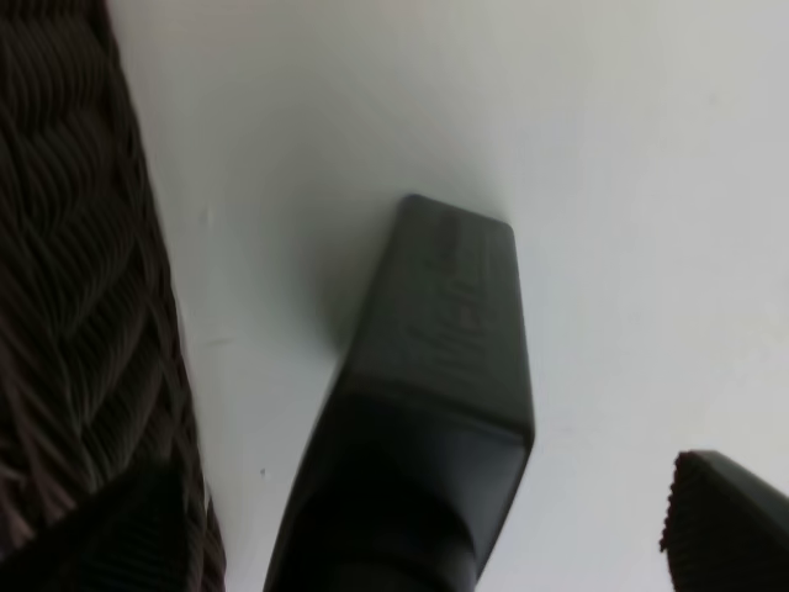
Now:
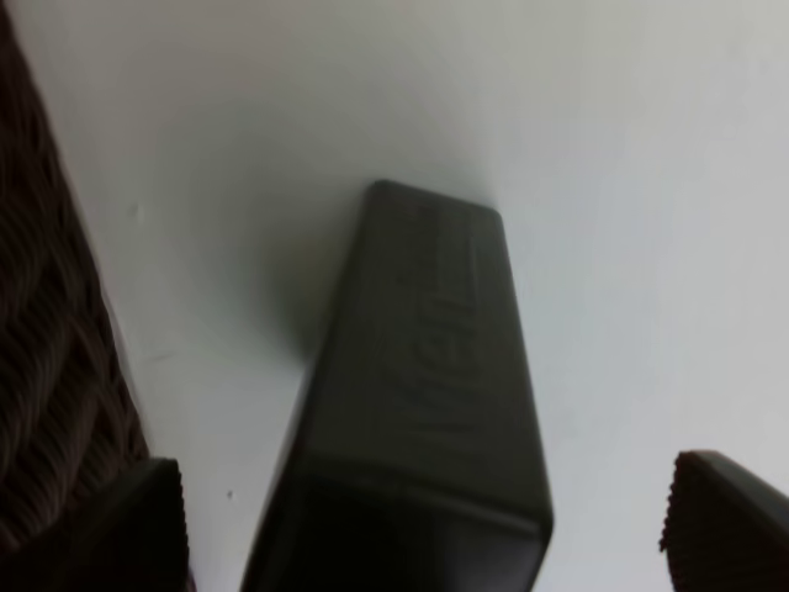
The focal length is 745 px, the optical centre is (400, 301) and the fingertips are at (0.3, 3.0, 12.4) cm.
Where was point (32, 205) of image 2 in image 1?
[125, 199]
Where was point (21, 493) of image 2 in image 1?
[106, 429]
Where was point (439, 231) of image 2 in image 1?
[459, 233]
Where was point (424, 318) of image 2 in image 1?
[444, 293]
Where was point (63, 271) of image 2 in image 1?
[144, 258]
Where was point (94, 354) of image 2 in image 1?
[162, 332]
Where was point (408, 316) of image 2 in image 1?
[431, 290]
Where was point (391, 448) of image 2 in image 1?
[415, 374]
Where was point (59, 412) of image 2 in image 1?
[136, 370]
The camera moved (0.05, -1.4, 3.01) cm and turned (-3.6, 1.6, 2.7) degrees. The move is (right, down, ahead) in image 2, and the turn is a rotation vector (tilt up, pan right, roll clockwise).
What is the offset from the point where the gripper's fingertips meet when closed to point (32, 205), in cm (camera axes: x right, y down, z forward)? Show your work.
In image 1: (125, 199)
Lens distortion: small
Corrected for the turn = (125, 199) rotated by (3.6, -1.6, -2.7) degrees = (92, 163)
Parallax in x = 92 - 32 = 60 px
Pixels from centre = 92 - 400 = -308 px
Depth = (focal length · move right - pixels from centre · move ahead) / parallax = (745 · 0.05 - (-308) · 3.01) / 60 = (37.25 - (-927.08)) / 60 = 964.33 / 60 = 16.1 cm
Right of the camera ≈ -7.8 cm
Down from the camera ≈ -2.0 cm
Offset = (right, down, depth) - fingertips = (-7.8, -2.0, 16.1) - (0.3, 3.0, 12.4) = (-8.1, -5.0, 3.7) cm
Between the fingers? no
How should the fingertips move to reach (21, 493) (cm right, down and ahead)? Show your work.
In image 1: (106, 429)
Lens distortion: small
Corrected for the turn = (106, 429) rotated by (3.6, -1.6, -2.7) degrees = (90, 397)
Parallax in y = 397 - 493 = -96 px
Pixels from centre = 397 - 301 = 96 px
Depth = (focal length · move down - pixels from centre · move ahead) / parallax = (745 · (-1.4) - 96 · 3.01) / (-96) = (-1043 - 288.96) / (-96) = -1331.96 / (-96) = 13.9 cm
Right of the camera = (x - centre x) · depth / focal length = (21 - 400) · 13.9 / 745 = -7.1 cm
Down from the camera = (y - centre y) · depth / focal length = (493 - 301) · 13.9 / 745 = 3.6 cm
Offset = (right, down, depth) - fingertips = (-7.1, 3.6, 13.9) - (0.3, 3.0, 12.4) = (-7.4, 0.6, 1.5) cm
Between the fingers? no
